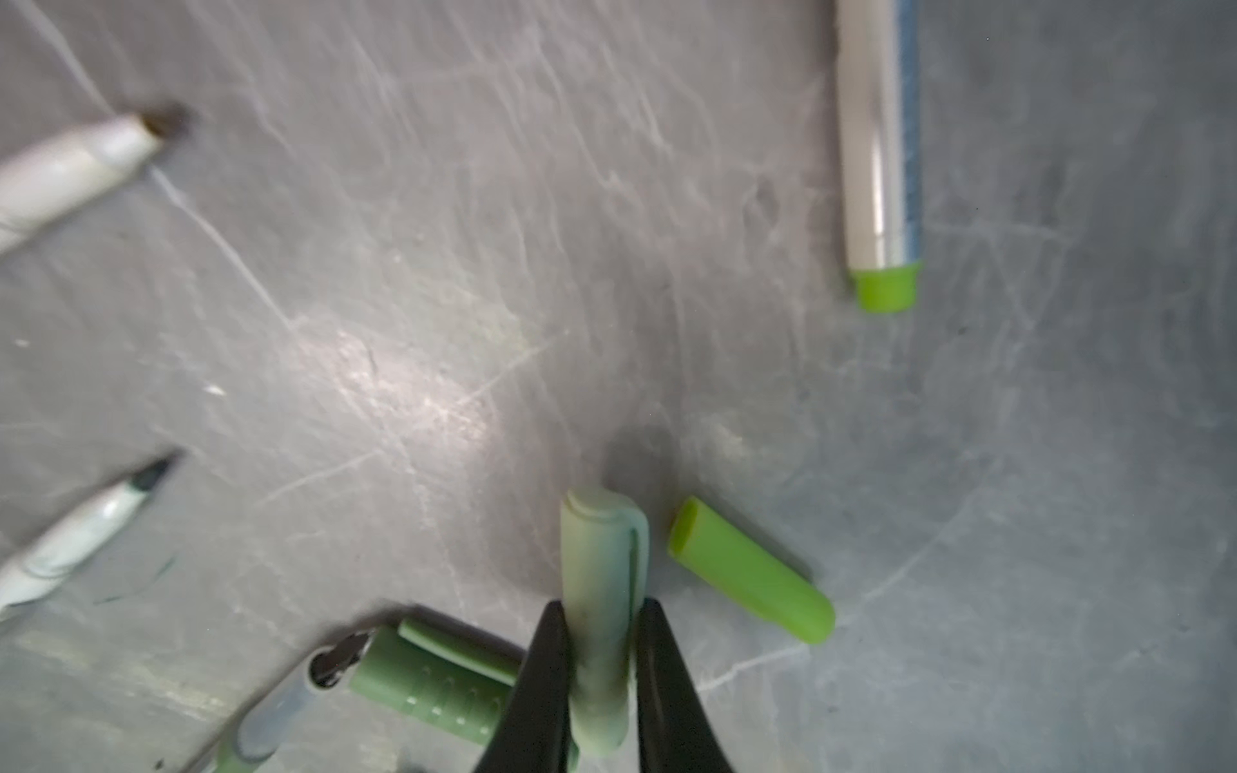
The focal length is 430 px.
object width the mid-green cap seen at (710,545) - 0.5 inches
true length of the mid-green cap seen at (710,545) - 1.7 inches
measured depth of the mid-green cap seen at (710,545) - 3.6 inches
